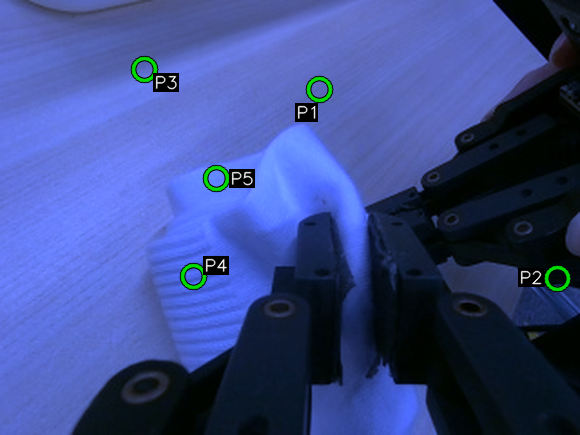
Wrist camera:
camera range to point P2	11 centimeters.
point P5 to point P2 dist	10 centimeters.
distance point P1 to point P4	15 centimeters.
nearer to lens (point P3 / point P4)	Point P4.
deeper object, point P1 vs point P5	Point P1.
